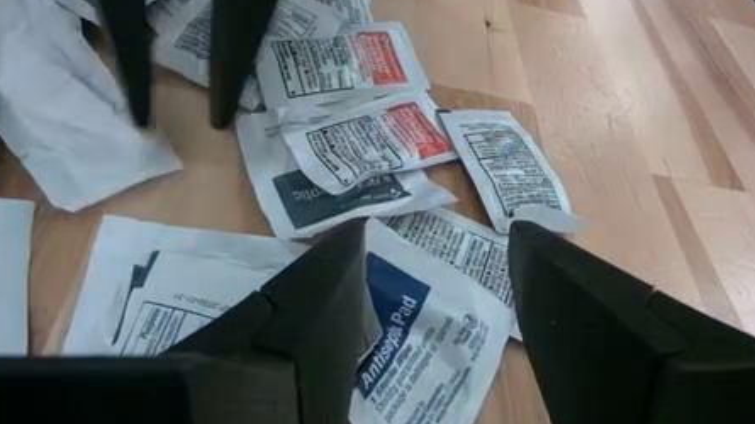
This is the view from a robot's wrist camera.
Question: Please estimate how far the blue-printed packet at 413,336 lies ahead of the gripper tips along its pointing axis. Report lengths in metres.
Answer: Approximately 0.011m.

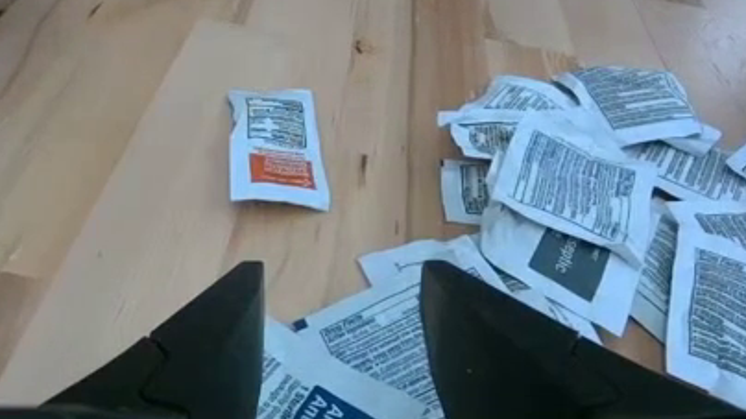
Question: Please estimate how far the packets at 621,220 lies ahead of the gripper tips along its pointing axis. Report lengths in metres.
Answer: Approximately 0.076m.

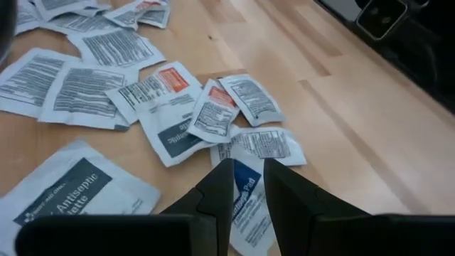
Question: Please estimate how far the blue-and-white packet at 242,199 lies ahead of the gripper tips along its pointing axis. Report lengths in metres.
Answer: Approximately 0.006m.

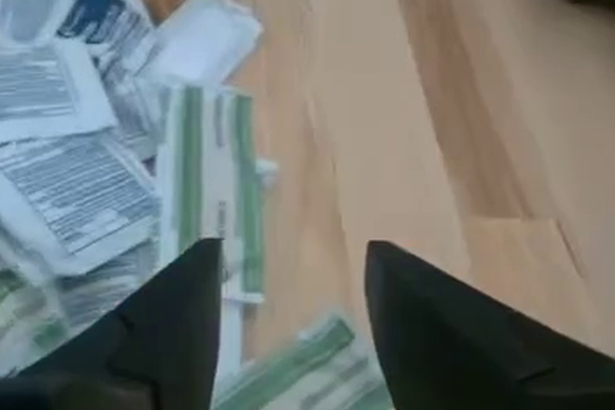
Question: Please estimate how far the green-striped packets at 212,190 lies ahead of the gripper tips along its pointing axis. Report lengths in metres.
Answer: Approximately 0.076m.

